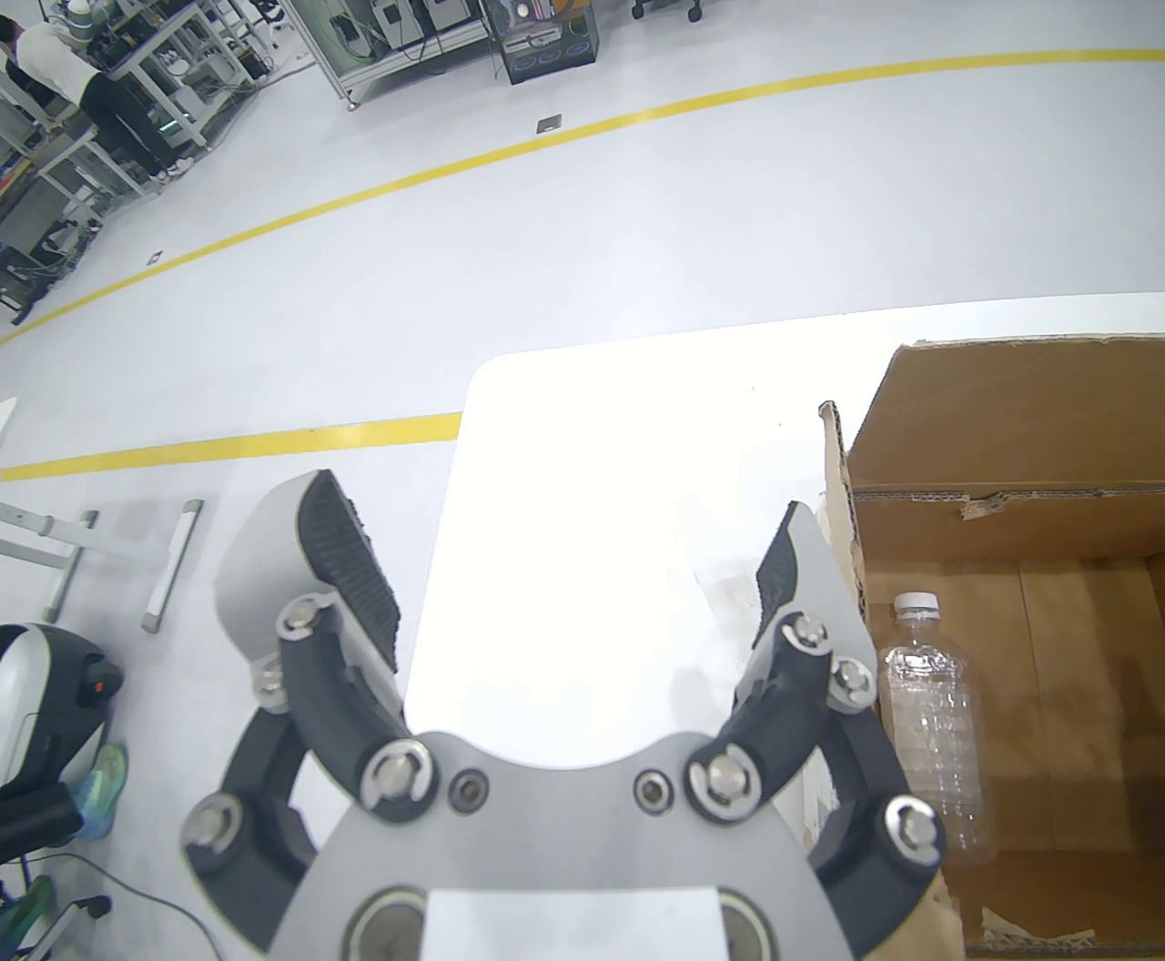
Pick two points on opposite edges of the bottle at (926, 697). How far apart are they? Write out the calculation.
True size: about 18.3 cm
Opposite edges: (907, 592), (957, 862)
Apparent size = sqrt((957 - 907)^2 + (862 - 592)^2) = 275 px
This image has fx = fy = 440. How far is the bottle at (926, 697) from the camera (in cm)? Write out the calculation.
Depth = focal length * true size / apparent size = 440 * 18.3 / 275 = 29.3 cm
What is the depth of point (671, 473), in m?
0.47
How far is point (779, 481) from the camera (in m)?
0.44
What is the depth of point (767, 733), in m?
0.07
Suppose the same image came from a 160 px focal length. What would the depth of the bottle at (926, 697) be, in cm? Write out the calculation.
Depth = focal length * true size / apparent size = 160 * 18.3 / 275 = 10.6 cm
